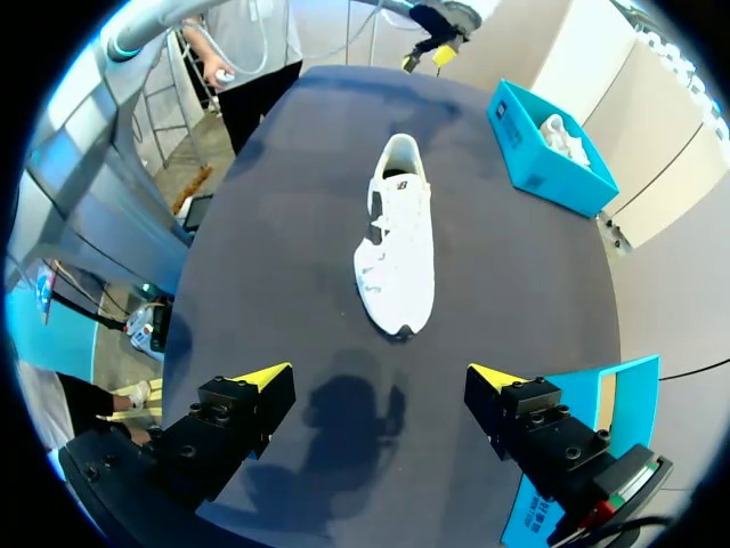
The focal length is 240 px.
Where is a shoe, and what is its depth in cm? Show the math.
Pixel: (394, 257)
Edges: (366, 236), (431, 234)
Apparent size = √((431 - 366)² + (236 - 234)²) = 65 px
Physical size ≈ 8.7 cm
Depth = focal length · physical size / apparent size = 240 · 8.7 / 65 = 32.1 cm
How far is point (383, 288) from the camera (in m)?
0.294
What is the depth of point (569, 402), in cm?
30.3
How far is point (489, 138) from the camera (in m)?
0.524
